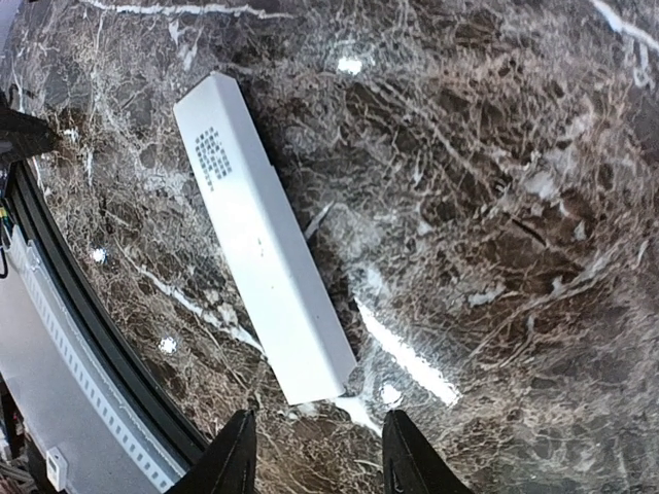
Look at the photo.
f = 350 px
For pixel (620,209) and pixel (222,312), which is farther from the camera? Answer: pixel (222,312)
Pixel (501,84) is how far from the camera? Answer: 0.117 m
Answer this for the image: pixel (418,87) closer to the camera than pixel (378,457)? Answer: yes
